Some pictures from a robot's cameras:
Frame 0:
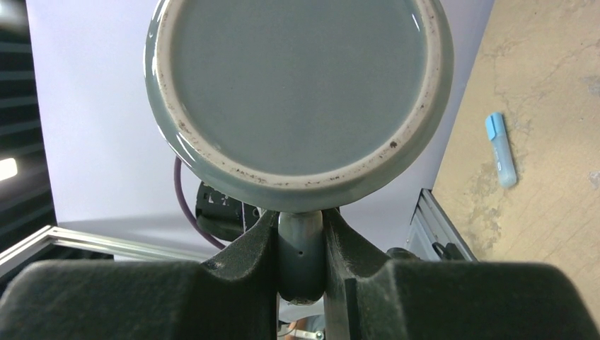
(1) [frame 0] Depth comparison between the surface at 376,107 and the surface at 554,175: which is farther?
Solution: the surface at 554,175
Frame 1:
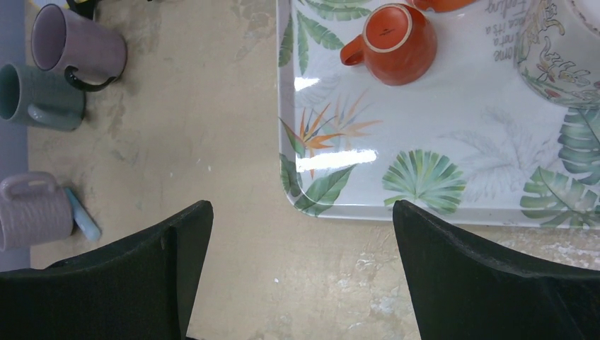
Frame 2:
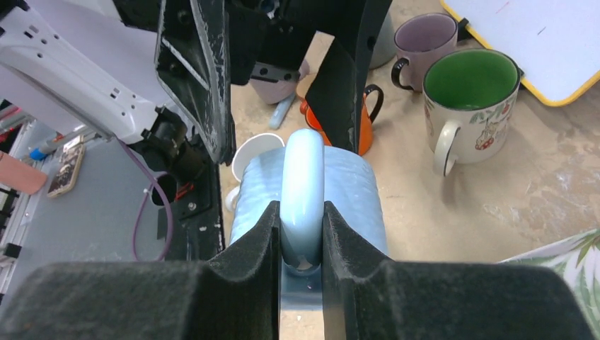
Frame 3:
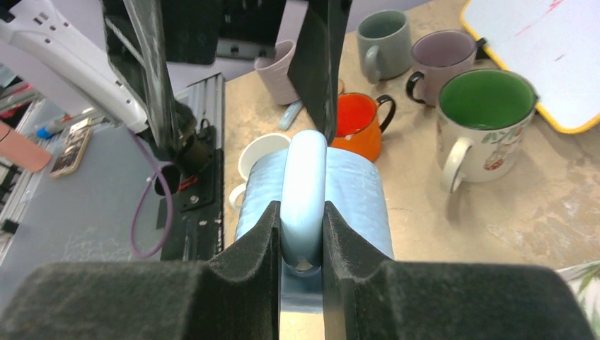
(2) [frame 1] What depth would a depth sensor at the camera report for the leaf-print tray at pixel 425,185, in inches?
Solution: 11.0 in
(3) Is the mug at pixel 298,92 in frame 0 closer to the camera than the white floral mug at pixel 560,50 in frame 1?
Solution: yep
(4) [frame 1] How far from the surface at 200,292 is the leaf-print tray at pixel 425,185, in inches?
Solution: 12.5 in
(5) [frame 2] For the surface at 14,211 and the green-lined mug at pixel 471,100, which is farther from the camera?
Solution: the surface at 14,211
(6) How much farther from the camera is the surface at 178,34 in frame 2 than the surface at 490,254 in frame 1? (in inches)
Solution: 3.4 in
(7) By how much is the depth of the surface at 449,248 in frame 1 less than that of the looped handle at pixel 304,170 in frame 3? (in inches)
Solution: 1.3 in
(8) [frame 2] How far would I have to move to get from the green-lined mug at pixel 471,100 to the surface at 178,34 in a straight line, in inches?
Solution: 14.7 in
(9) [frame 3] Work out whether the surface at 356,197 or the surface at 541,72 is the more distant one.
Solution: the surface at 541,72
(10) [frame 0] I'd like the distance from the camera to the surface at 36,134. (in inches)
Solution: 83.6 in
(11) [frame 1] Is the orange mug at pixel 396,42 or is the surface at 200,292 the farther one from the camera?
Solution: the surface at 200,292
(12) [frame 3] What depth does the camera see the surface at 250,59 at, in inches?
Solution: 8.7 in
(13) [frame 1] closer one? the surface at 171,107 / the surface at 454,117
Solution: the surface at 454,117
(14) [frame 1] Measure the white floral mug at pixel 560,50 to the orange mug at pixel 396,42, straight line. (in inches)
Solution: 4.1 in
